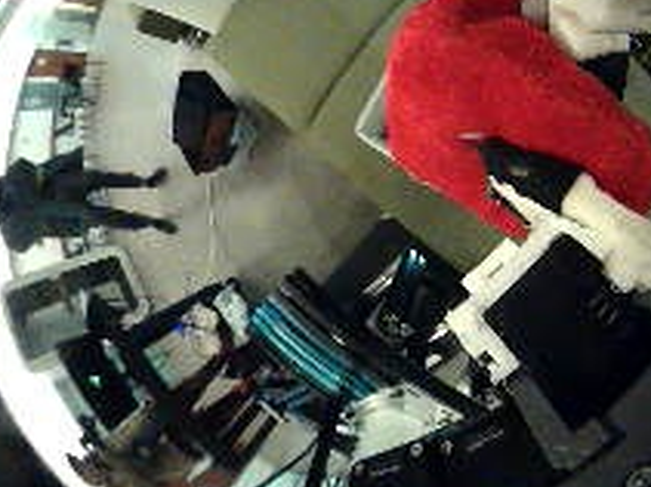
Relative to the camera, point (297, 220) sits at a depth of 4ft.
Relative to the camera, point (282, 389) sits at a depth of 2ft.
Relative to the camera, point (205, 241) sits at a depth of 6ft.
